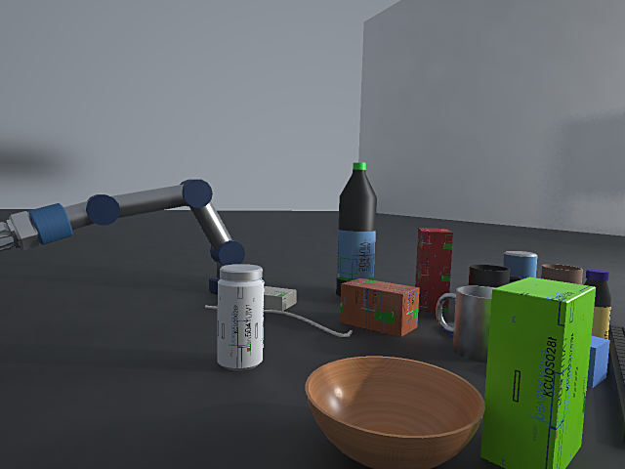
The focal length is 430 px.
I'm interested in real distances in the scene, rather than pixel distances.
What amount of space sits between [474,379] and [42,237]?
789 millimetres

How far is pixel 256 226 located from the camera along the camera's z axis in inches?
116.37

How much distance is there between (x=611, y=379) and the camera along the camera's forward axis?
57.8 centimetres

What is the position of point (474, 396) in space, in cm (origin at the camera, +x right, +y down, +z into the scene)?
(15.2, 15.2, 40.8)

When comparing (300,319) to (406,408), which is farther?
(300,319)

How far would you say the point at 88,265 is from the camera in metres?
1.320

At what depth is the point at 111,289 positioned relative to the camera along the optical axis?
101.5 cm

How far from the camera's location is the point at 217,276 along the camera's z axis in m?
1.013

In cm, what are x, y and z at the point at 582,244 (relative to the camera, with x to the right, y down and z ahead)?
(145.8, 5.5, 233.7)

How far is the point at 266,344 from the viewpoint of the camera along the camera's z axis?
2.236 feet

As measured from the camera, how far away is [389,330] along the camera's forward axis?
2.447ft

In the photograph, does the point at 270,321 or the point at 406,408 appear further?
the point at 270,321

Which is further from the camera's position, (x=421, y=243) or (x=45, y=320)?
(x=421, y=243)

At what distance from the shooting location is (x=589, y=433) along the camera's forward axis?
44.8cm

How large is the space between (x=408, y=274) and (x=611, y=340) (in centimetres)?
65.1

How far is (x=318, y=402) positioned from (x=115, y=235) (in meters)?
1.966

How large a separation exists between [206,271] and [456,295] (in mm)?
811

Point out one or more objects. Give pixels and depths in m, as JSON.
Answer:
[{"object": "box", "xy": [379, 306], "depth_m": 0.754}]
